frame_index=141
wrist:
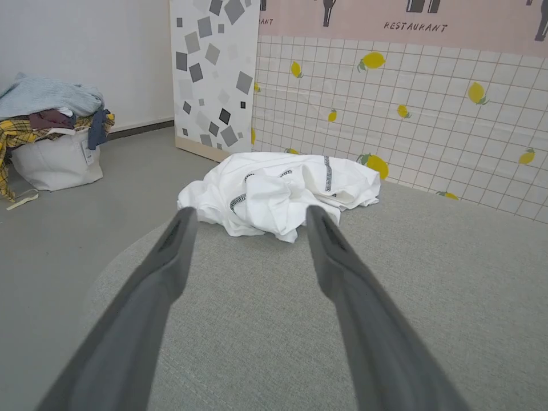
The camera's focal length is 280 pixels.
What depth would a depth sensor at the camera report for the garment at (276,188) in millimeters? The garment at (276,188) sits about 353 millimeters away.
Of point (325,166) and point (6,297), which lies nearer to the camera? That would be point (325,166).
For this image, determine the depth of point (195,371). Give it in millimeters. Point (195,371) sits about 238 millimeters away.
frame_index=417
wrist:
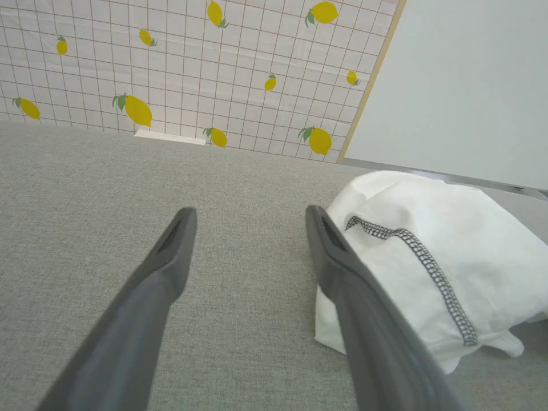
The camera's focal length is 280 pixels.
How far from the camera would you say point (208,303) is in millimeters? Roughly 191 millimeters from the viewpoint.
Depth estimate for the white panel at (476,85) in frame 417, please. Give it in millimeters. Approximately 1062 millimeters.
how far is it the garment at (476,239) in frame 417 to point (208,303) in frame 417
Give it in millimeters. Just about 177 millimeters.
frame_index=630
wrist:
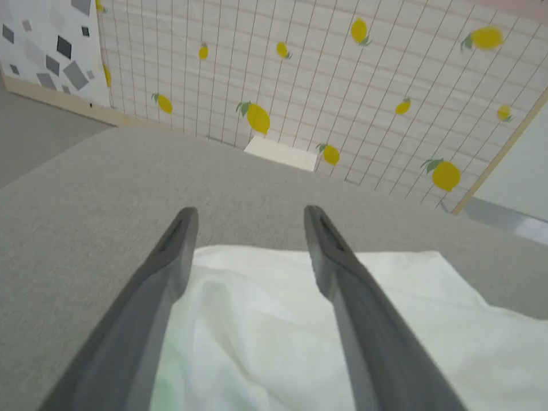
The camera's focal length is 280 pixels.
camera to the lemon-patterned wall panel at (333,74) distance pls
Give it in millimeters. The depth is 778 millimeters.
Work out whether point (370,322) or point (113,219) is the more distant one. Point (113,219).
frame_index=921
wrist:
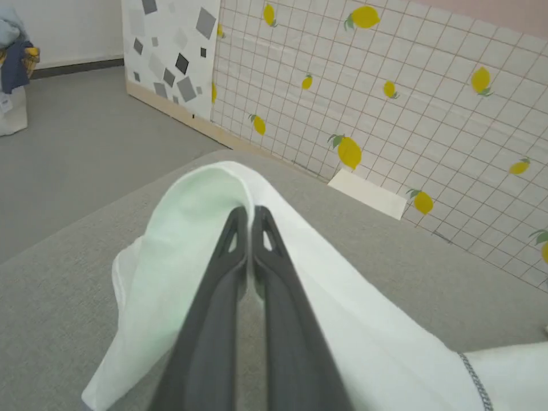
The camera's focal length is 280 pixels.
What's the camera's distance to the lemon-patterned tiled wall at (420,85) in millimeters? The camera is 745 millimeters from the lemon-patterned tiled wall at (420,85).
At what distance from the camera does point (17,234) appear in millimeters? Somewhere near 640 millimeters.
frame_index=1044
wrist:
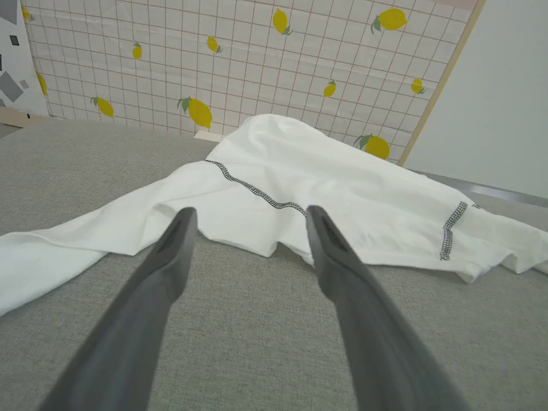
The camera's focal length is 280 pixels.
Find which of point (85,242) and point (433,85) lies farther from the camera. Point (433,85) is further.
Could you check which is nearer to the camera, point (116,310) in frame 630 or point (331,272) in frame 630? It looks like point (116,310) in frame 630 is nearer.
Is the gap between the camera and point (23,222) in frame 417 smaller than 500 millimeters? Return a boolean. true
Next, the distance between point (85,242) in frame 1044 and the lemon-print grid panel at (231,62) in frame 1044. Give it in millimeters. Looks like 743 millimeters.
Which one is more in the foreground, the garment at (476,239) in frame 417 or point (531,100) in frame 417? The garment at (476,239) in frame 417 is the nearer one.
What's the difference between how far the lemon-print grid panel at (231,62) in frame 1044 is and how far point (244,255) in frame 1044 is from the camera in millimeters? Around 552 millimeters, I think.
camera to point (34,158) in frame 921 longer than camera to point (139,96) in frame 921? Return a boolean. false
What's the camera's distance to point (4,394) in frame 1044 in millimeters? The camera is 136 millimeters from point (4,394) in frame 1044.
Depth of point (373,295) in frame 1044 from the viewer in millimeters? Somewhere near 71 millimeters.
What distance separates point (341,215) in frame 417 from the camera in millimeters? It's 238 millimeters away.
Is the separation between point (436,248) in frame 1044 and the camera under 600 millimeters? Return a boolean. true
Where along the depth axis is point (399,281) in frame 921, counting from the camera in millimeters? 316 millimeters or so.
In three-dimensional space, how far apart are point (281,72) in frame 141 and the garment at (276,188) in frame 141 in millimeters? It comes to 924 millimeters.
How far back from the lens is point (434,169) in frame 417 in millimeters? That's 1266 millimeters.
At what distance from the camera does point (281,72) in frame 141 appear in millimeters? It's about 1119 millimeters away.
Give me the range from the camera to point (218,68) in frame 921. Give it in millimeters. 998 millimeters.
